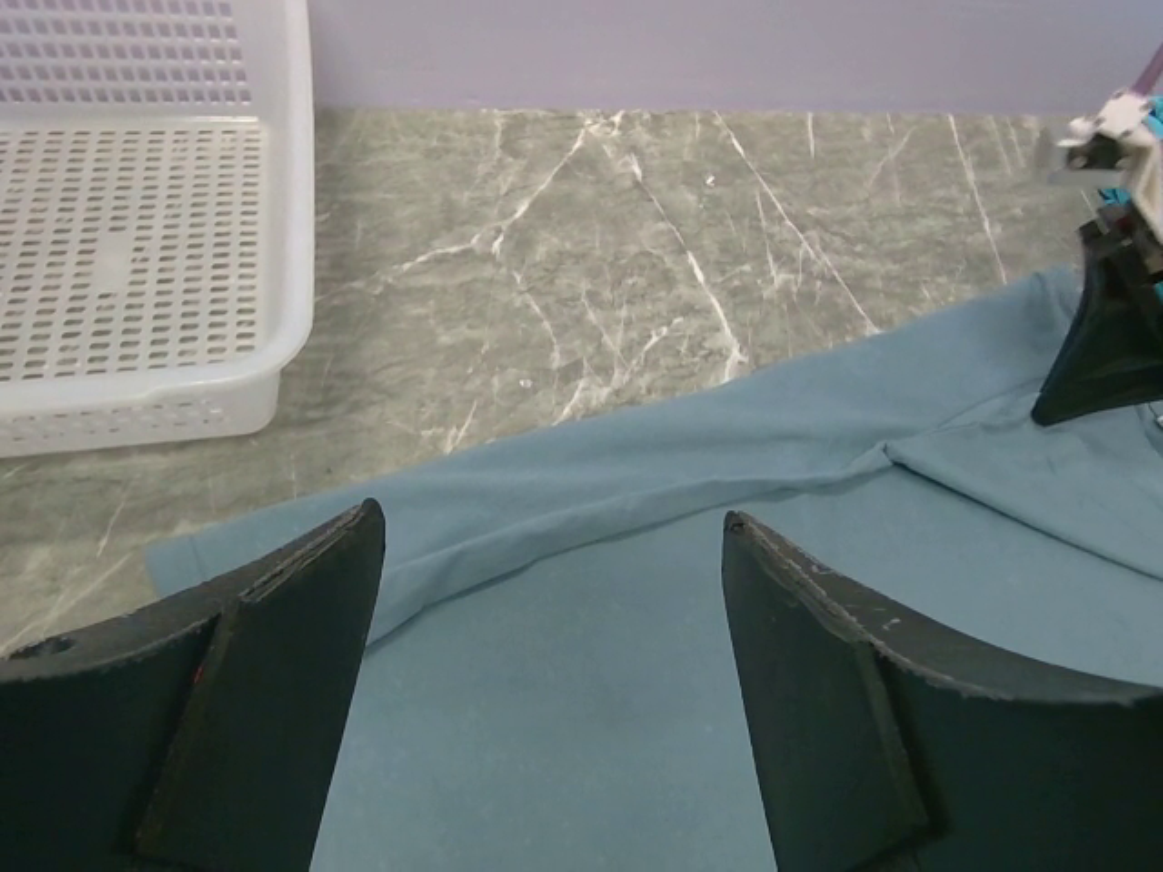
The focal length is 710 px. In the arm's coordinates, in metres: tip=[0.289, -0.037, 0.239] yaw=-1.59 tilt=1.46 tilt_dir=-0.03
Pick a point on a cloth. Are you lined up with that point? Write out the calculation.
Cloth: at (551, 722)
Where the gripper would land if it went straight down: (500, 733)
Gap right in the image ≈ 0.025 m
Gap up in the image ≈ 0.006 m
Image right, in the arm's axes = (cos(yaw), sin(yaw)) = (cos(-1.59), sin(-1.59)) = (-0.019, -1.000)
Image up, in the arm's axes = (-sin(yaw), cos(yaw)) = (1.000, -0.019)
Move = gap right × image right + gap up × image up = 0.025 × (-0.019, -1.000) + 0.006 × (1.000, -0.019) = (0.006, -0.025) m
New position = tip + move = (0.289, -0.037) + (0.006, -0.025) = (0.295, -0.062) m
Length of the move = √(0.006² + (-0.025)²) = 0.026 m
Lined up (within 0.02 m)? 0.026 ≥ 0.02, so no
